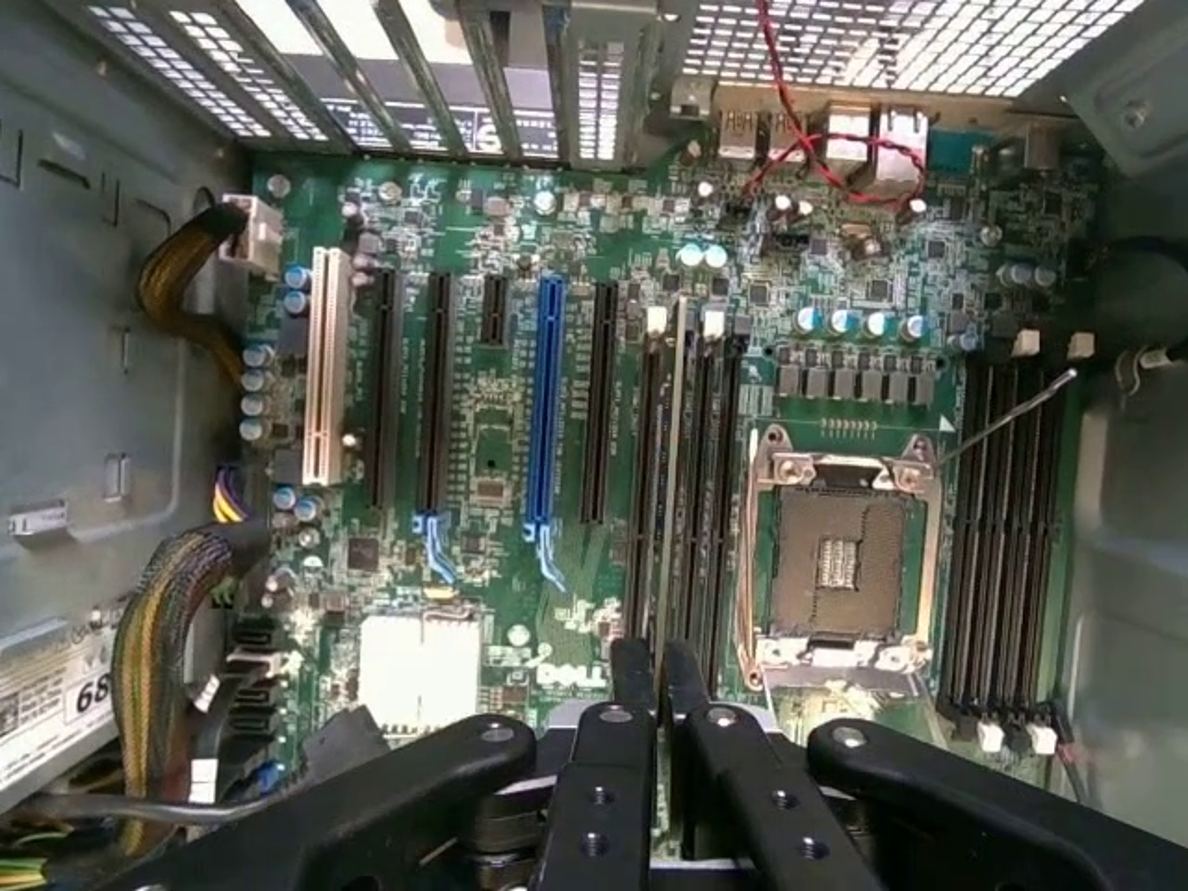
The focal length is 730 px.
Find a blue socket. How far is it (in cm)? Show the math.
Pixel: (542, 427)
Opposite edges: (543, 572), (547, 275)
Span in the image = √((547 - 543)² + (572 - 275)²) = 297 px
Real span ≈ 10.7 cm
Depth = focal length × real span / span in the image = 730 × 10.7 / 297 = 26.3 cm
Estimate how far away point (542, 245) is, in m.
0.274
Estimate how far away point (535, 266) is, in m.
0.274
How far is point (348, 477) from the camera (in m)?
0.276
